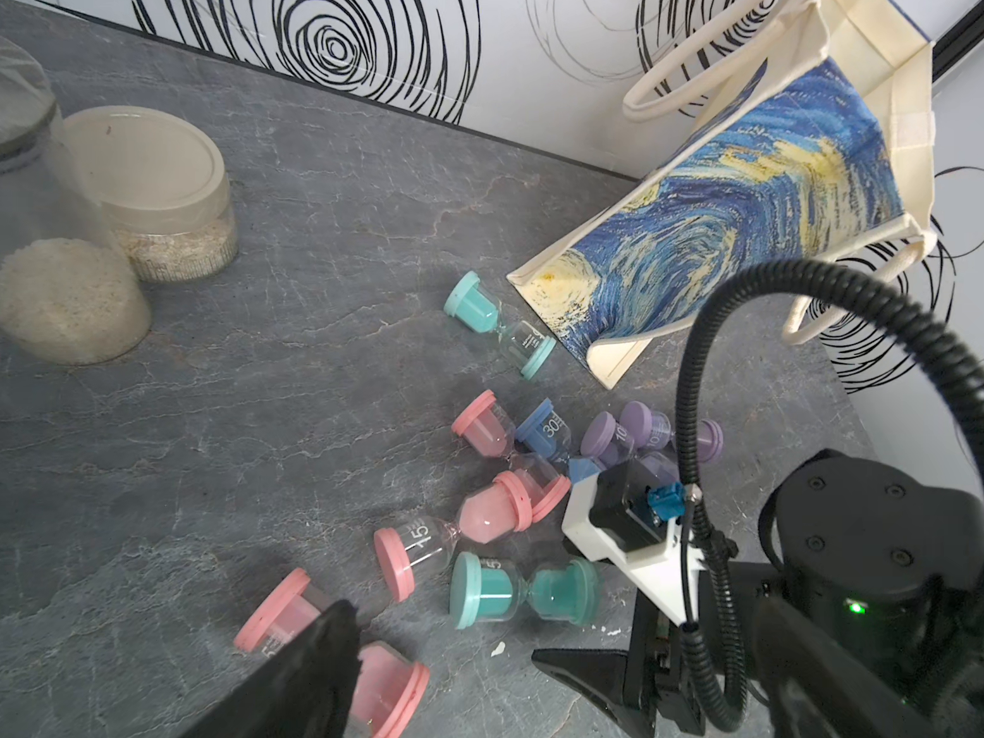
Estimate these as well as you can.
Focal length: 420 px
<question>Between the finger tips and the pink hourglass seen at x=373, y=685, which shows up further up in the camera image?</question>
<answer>the finger tips</answer>
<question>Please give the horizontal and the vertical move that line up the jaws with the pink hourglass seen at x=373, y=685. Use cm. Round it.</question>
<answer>left 10; down 17</answer>
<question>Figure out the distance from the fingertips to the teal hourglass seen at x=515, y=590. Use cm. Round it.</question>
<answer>22</answer>
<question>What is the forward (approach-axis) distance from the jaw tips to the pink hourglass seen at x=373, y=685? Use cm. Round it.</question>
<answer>8</answer>
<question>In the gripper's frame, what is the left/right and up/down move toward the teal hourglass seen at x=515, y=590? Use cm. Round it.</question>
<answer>left 3; down 17</answer>
